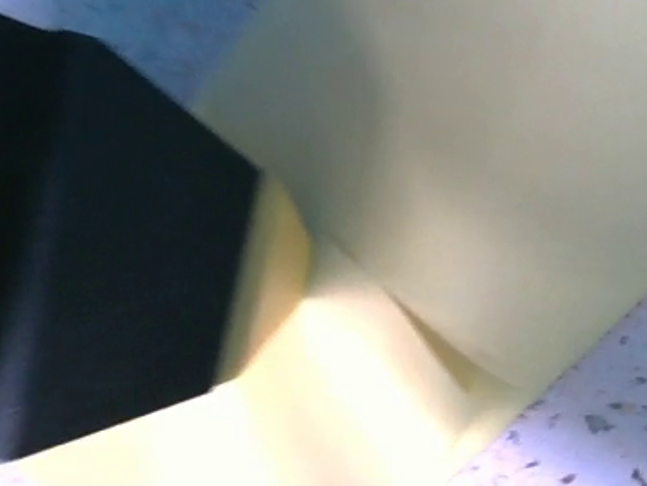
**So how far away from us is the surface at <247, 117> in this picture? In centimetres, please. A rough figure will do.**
Approximately 15 centimetres.

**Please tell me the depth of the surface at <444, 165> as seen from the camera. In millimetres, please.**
Approximately 137 millimetres.

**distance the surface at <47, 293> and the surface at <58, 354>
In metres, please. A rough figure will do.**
Approximately 0.01 metres.

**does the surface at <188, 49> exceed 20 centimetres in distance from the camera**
No.

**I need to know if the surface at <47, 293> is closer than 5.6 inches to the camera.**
Yes.

